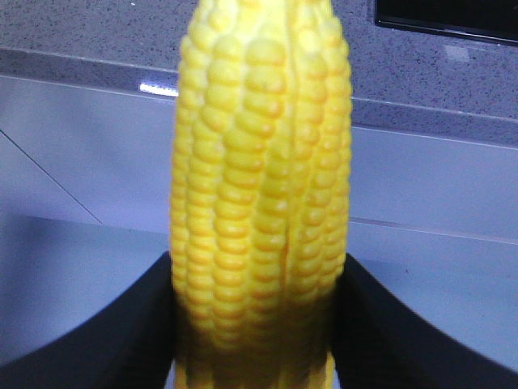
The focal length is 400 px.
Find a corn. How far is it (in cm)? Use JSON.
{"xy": [261, 154], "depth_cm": 8.3}
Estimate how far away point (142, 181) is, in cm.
70.7
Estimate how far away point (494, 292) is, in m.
1.152
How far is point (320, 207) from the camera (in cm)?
9.0
